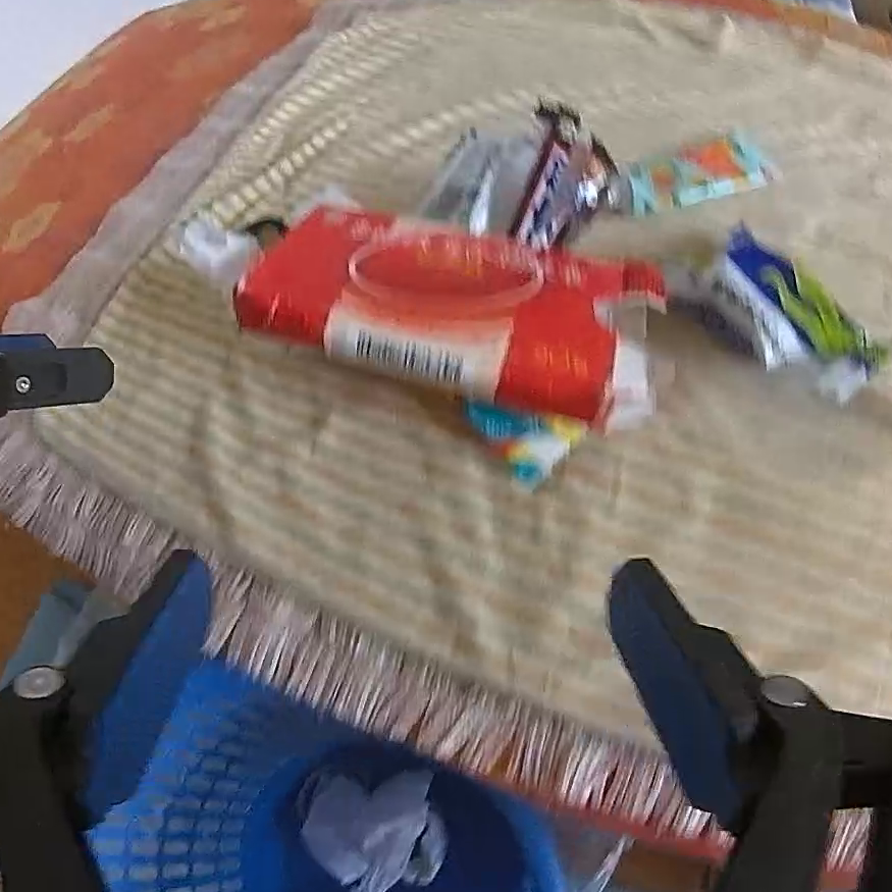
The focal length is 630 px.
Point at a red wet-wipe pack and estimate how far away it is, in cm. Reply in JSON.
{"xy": [451, 318], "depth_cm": 21.2}
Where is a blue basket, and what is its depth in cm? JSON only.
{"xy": [318, 853], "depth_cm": 35.9}
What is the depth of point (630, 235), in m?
0.275
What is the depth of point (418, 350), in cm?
20.6
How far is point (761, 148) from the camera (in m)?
0.293
